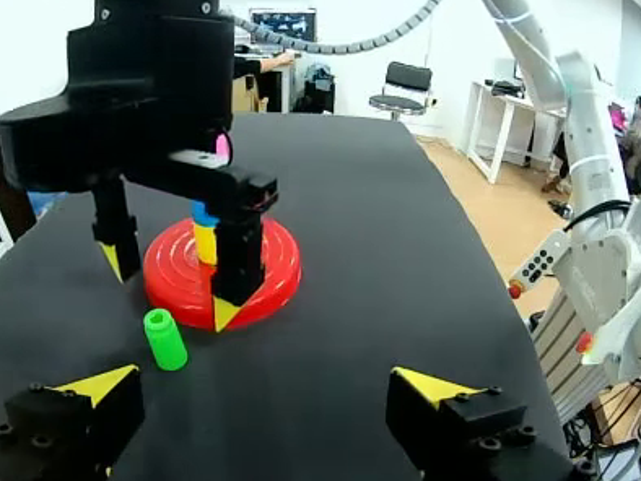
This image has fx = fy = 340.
farthest of the cylinder located at (163,340) and the point at (470,415): The cylinder located at (163,340).
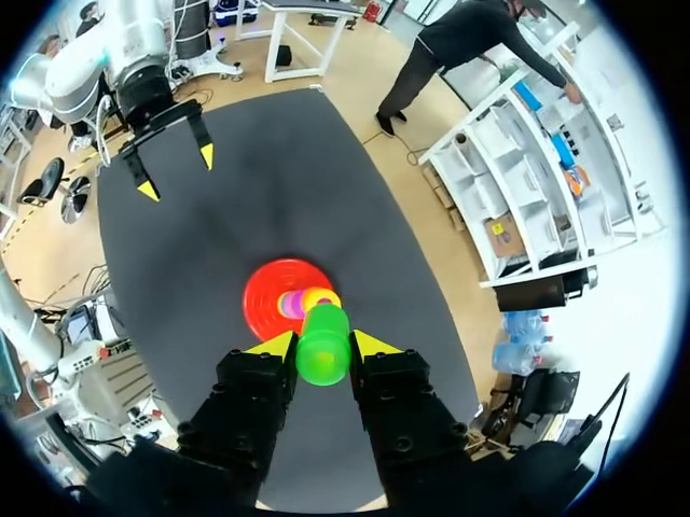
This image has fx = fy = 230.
farthest of the point at (445,205) and the green cylinder located at (322,357): The point at (445,205).
